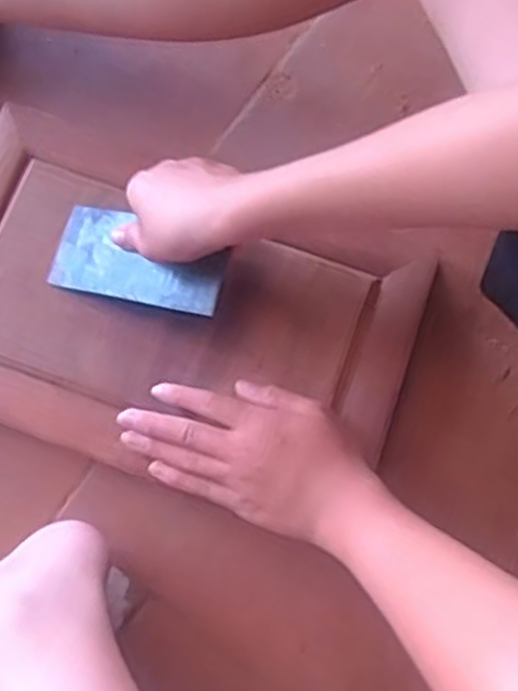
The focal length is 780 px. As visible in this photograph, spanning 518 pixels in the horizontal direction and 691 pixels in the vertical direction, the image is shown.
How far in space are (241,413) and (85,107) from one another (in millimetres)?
289

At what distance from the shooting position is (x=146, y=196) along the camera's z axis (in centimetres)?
50.7

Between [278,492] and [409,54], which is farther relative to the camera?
[409,54]

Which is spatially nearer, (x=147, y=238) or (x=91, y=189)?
(x=147, y=238)

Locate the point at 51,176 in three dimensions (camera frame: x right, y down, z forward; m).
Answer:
(-0.166, -0.136, 0.607)

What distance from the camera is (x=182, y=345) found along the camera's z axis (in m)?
0.582

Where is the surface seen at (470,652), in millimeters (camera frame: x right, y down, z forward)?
(89, 127, 345)

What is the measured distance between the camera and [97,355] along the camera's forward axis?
0.577 meters

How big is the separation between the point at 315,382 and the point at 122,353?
144 mm

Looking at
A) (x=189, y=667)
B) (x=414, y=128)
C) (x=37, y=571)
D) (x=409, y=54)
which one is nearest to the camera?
(x=414, y=128)

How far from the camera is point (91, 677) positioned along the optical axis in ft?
1.380

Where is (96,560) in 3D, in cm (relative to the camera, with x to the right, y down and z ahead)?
(-10.3, 13.3, 51.1)

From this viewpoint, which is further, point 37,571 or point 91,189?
point 91,189

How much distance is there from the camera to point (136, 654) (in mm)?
567

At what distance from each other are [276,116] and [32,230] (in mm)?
223

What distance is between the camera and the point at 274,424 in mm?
532

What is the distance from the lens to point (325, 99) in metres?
0.644

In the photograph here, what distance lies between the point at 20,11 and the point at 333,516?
418 mm

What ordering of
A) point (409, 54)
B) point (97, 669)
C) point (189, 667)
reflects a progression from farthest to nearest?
1. point (409, 54)
2. point (189, 667)
3. point (97, 669)

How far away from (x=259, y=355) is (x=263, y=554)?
14.1cm

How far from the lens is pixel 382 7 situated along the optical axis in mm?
633

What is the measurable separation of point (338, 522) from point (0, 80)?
0.456 m

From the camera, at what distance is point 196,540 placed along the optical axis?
0.580 metres
